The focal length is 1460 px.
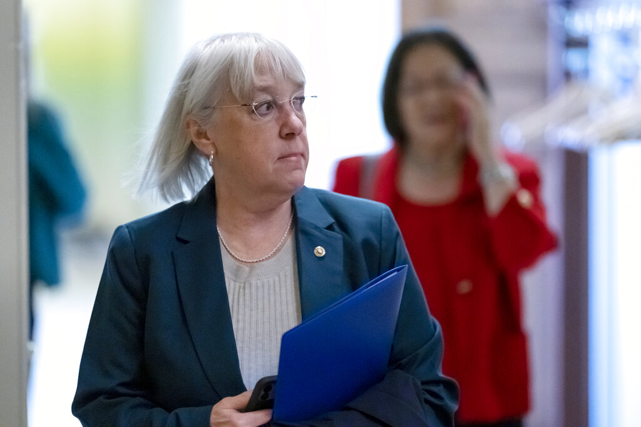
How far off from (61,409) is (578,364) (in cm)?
248

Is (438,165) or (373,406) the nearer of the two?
(373,406)

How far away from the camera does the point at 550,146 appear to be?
665 cm

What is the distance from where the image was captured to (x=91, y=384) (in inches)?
99.3

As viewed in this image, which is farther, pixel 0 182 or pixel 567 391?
pixel 567 391

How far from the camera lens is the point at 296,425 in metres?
2.34

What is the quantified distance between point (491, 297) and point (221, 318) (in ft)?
7.26

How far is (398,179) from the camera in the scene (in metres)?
4.80

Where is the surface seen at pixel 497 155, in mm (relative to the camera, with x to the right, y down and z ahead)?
(576, -188, 4754)

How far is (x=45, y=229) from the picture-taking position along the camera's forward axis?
5.29 m

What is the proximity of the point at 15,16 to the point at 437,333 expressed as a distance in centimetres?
95

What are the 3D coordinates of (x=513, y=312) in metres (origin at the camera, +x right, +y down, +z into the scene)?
(0.62, 0.32, 4.71)

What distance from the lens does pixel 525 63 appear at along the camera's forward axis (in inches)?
277

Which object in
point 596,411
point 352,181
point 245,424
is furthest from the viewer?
point 596,411

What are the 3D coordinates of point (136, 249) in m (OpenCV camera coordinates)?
(-0.33, 0.06, 2.64)

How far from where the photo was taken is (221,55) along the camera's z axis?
251 centimetres

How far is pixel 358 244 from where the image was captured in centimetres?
267

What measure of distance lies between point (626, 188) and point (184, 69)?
12.0 ft

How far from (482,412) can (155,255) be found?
2318mm

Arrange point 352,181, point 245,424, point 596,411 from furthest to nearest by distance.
point 596,411 → point 352,181 → point 245,424

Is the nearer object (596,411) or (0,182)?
(0,182)

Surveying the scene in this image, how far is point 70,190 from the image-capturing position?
17.3 ft

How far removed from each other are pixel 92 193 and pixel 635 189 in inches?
125
